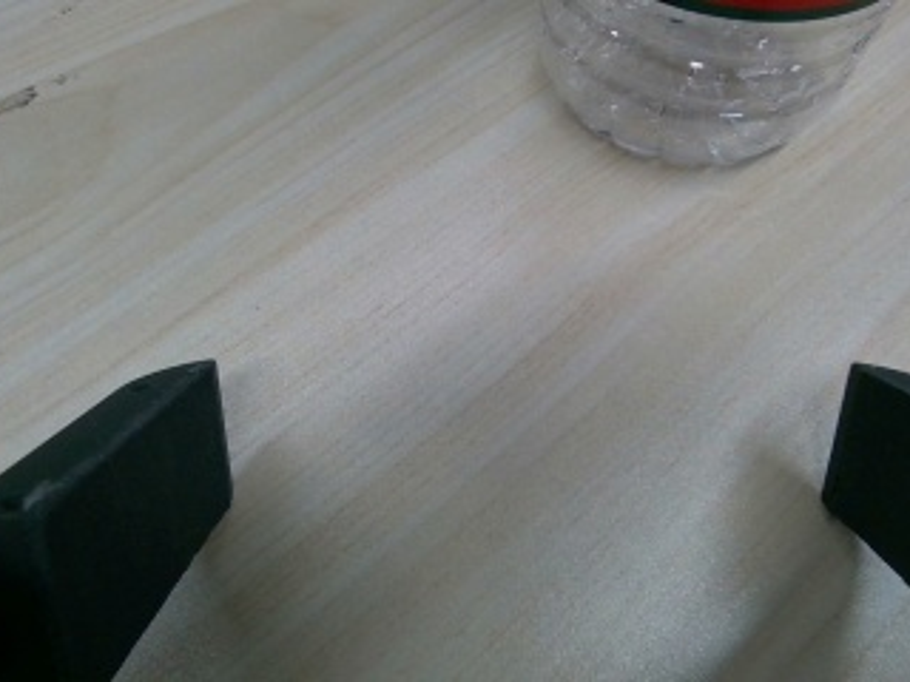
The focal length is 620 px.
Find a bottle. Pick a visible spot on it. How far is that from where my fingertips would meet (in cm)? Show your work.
Where the fingertips would meet: pixel (528, 376), depth ≈ 11.2 cm
Bottle: pixel (706, 78), depth ≈ 10.3 cm
Forward = object depth - fingertip depth = 10.3 - 11.2 = -0.9 cm
Right of the fingertips ≈ 2.9 cm
Down from the fingertips ≈ -5.1 cm
Straight-line distance = √(forward² + right² + down²) = √((-0.9)² + 2.9² + (-5.1)²) = 5.9 cm
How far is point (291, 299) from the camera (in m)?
0.113
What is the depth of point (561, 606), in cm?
8.9
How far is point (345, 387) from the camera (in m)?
0.105
